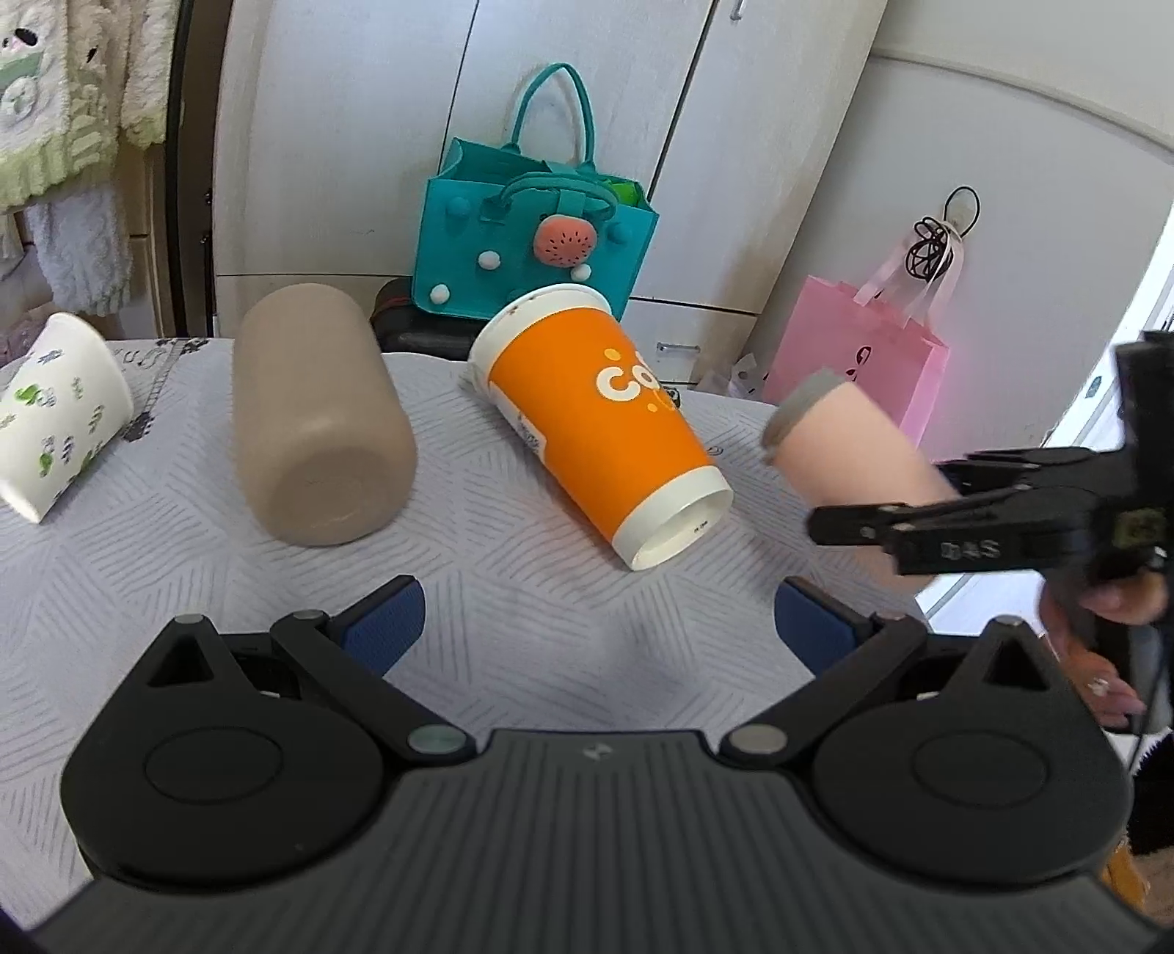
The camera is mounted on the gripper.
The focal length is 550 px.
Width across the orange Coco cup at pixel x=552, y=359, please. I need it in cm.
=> 6.5cm
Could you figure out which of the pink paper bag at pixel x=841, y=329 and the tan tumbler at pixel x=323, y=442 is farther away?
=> the pink paper bag
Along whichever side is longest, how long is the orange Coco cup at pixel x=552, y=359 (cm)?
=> 14.7cm
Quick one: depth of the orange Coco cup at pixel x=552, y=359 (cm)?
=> 25.2cm
